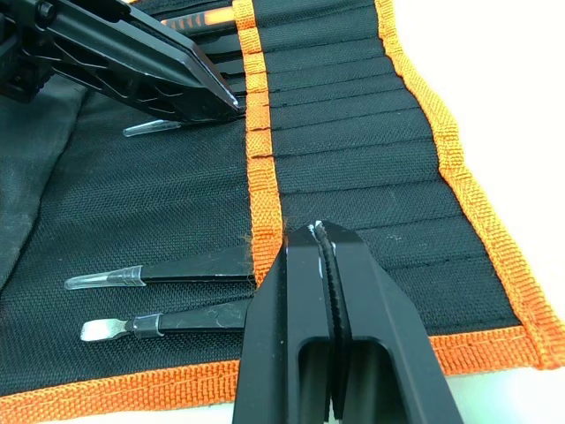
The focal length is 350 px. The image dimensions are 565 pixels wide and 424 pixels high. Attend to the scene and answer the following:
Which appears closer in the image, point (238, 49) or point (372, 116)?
point (372, 116)

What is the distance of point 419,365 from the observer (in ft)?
0.179

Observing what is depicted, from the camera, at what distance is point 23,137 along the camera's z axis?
142 millimetres

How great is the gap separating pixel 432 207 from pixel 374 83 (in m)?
0.069

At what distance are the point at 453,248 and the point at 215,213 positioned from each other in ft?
0.250

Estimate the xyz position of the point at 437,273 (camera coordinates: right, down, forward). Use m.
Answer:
(0.044, 0.018, 0.097)

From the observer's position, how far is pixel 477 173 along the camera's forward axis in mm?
115

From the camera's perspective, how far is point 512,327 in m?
0.087

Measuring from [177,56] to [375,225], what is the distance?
92mm

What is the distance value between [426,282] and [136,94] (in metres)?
0.121

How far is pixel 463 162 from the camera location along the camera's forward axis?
0.117 m

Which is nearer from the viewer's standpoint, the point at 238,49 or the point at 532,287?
the point at 532,287

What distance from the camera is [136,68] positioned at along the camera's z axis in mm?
121

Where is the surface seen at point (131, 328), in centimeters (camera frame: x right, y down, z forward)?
(-4.3, 3.3, 9.8)

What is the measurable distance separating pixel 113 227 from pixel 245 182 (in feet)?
0.165

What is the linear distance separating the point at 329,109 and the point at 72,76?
0.100 meters

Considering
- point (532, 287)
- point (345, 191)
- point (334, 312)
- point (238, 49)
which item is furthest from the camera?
point (238, 49)

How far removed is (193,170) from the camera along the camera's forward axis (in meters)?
0.132

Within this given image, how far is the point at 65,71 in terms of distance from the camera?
127 millimetres

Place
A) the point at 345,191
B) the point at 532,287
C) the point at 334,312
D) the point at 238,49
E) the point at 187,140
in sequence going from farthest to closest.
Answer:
the point at 238,49, the point at 187,140, the point at 345,191, the point at 532,287, the point at 334,312

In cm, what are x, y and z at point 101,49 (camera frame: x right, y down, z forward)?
(-6.2, -5.5, 11.8)

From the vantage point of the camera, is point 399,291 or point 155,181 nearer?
point 399,291

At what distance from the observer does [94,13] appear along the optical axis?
0.123 m
